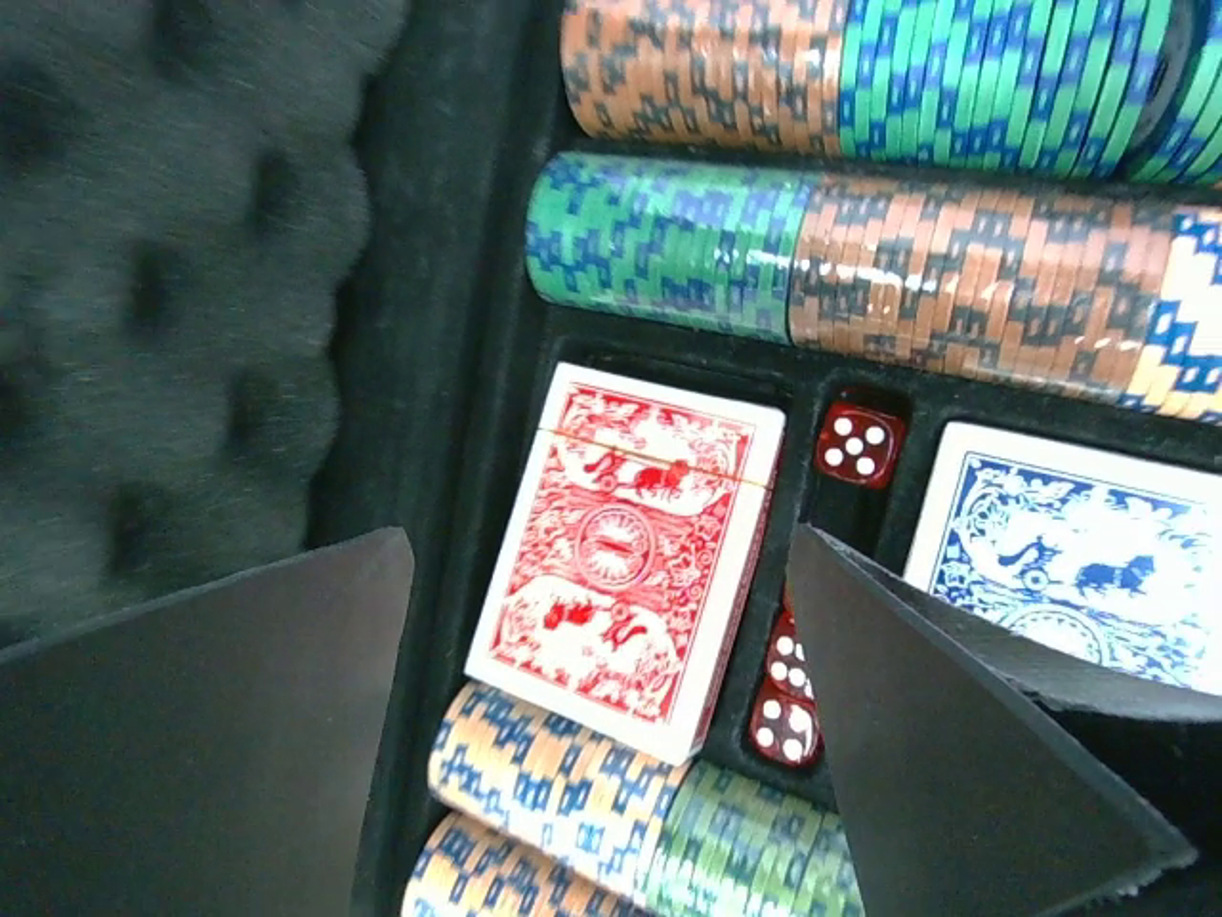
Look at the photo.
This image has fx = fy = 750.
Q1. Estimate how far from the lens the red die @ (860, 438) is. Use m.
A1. About 0.18 m.

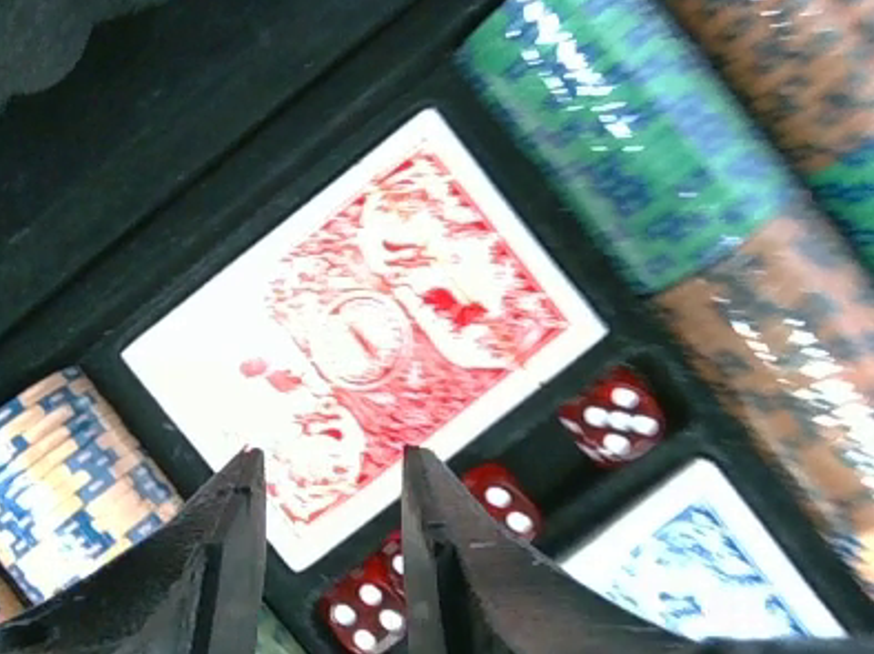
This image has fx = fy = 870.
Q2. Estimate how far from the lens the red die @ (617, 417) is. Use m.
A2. About 0.20 m.

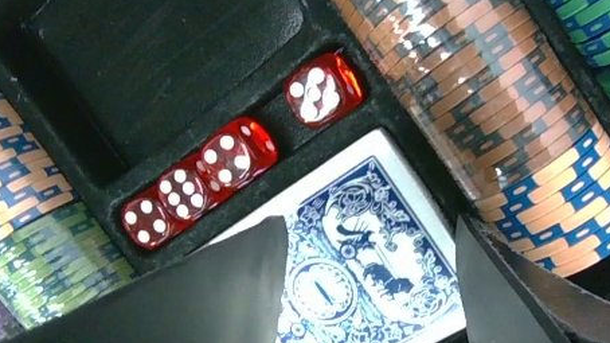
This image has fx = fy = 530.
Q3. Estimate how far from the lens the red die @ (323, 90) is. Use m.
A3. About 0.15 m.

